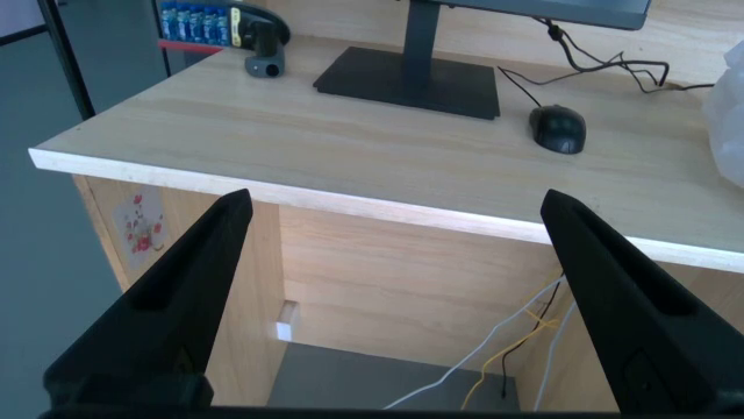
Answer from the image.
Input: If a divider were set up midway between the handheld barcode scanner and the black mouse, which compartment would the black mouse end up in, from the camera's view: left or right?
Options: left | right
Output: right
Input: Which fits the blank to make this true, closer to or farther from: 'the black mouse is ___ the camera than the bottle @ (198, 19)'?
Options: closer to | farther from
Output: closer to
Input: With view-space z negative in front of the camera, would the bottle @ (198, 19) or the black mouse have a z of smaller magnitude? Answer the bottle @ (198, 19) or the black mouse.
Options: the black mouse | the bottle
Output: the black mouse
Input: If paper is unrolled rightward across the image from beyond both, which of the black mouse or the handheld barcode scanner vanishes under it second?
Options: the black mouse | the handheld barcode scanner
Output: the black mouse
